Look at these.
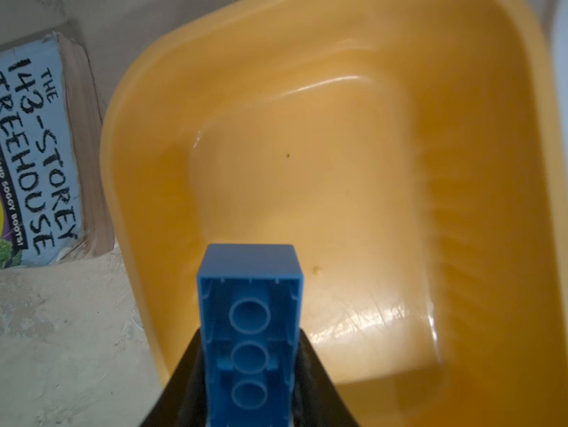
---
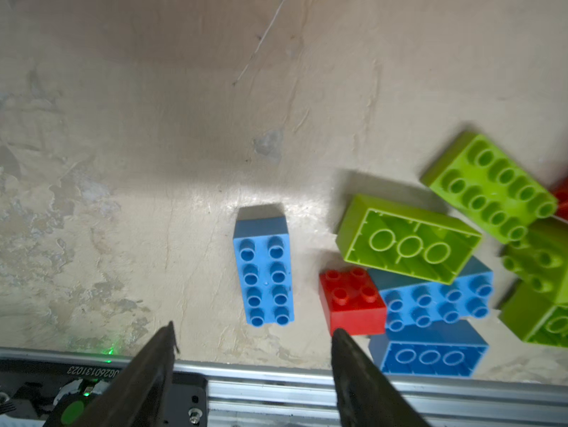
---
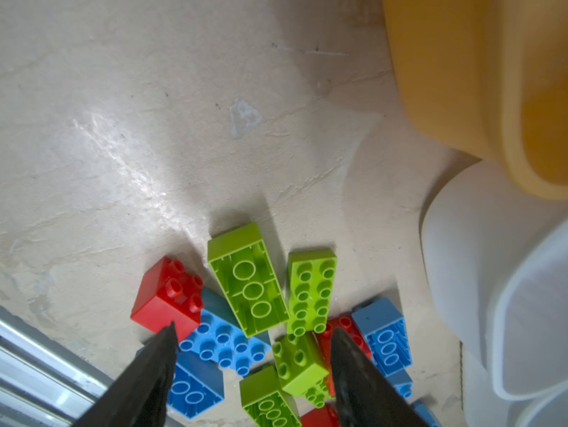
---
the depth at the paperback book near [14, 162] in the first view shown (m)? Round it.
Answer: 0.13
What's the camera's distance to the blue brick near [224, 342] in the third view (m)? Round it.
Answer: 0.15
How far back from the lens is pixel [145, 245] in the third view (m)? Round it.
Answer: 0.13
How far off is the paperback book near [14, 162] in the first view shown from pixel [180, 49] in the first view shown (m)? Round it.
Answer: 0.14
